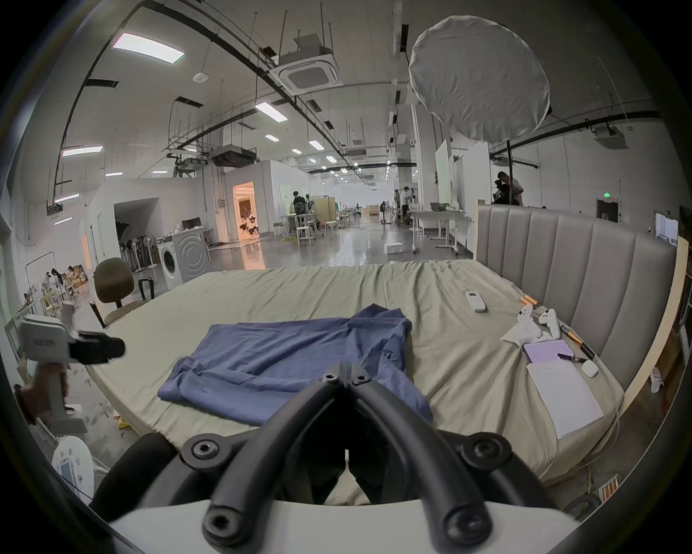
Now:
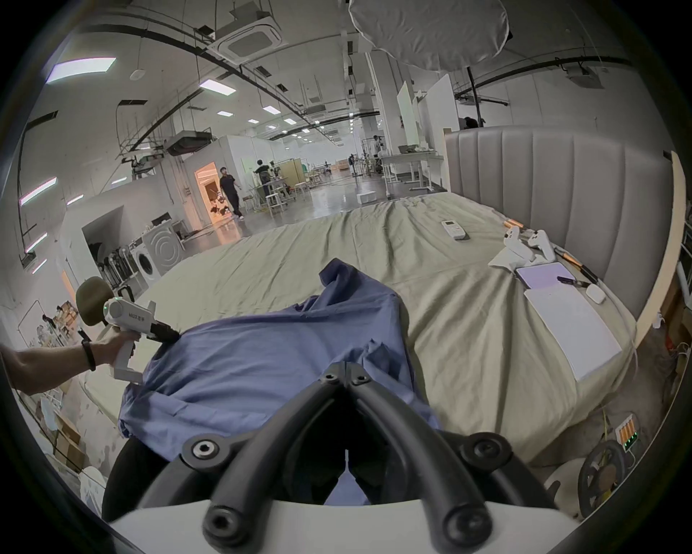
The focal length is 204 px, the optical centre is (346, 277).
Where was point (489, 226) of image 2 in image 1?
[507, 301]
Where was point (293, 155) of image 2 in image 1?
[328, 192]
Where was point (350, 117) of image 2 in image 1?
[388, 164]
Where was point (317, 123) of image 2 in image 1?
[355, 166]
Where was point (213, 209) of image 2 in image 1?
[242, 226]
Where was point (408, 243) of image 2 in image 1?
[434, 309]
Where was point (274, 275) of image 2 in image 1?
[310, 316]
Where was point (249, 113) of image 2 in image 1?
[294, 142]
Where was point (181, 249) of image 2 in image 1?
[207, 258]
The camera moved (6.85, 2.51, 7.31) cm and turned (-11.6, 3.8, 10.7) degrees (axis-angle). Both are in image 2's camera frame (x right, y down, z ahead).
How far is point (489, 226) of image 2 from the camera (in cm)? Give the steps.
Same point in image 1: (507, 301)
Lens distortion: too large to triangulate
Depth ≈ 57.0 cm
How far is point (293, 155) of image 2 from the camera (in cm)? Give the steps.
Same point in image 1: (328, 192)
Lens distortion: too large to triangulate
Depth ≈ 654.9 cm
